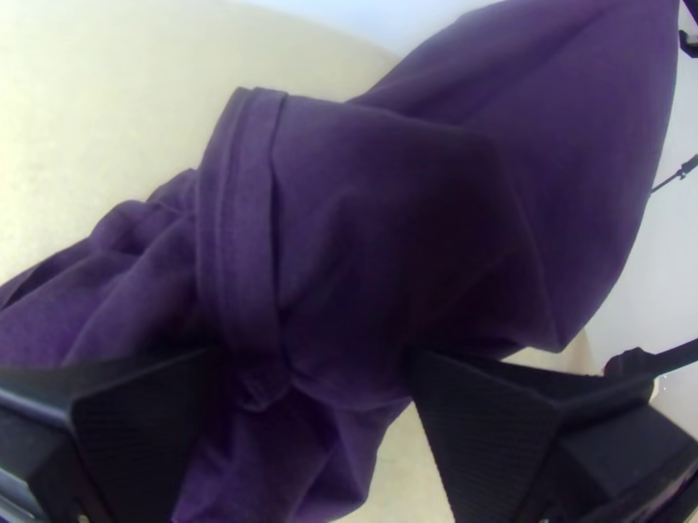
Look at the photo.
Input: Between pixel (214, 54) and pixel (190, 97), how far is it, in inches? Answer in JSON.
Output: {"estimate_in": 3.2}
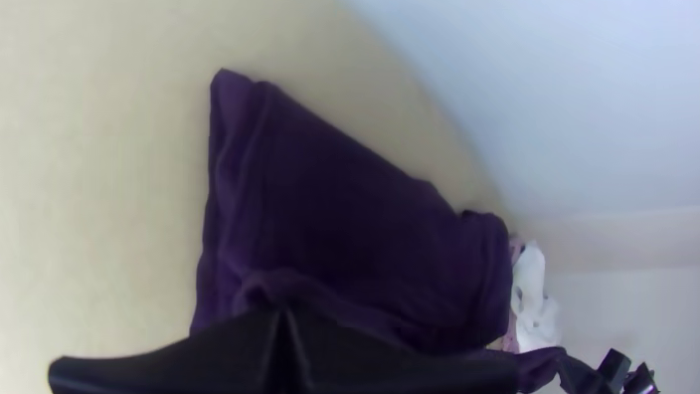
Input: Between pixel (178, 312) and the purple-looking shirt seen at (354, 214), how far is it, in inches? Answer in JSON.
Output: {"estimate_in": 5.4}
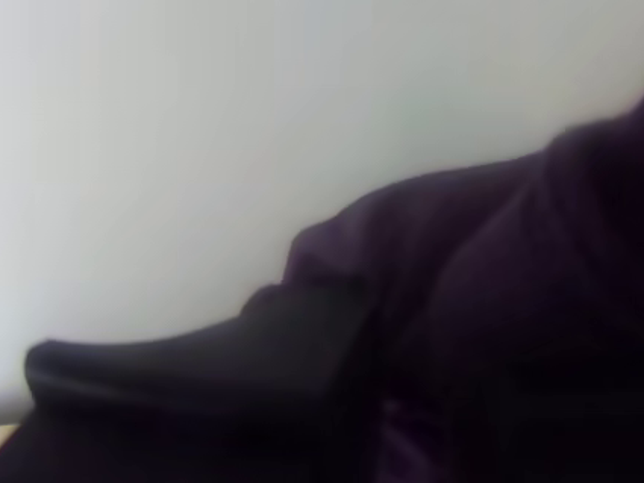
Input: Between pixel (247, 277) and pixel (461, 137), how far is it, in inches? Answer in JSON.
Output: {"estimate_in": 9.7}
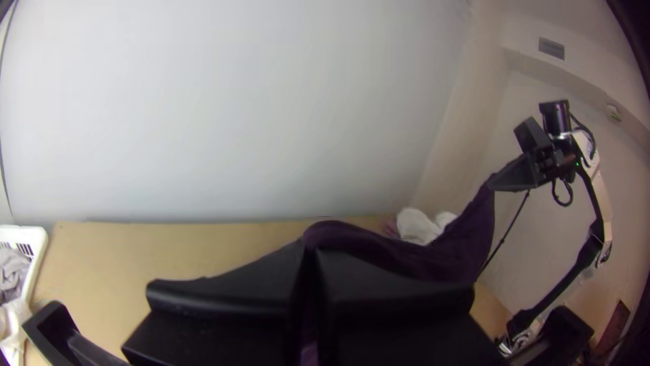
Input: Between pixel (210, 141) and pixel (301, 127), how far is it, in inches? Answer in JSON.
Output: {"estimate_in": 10.9}
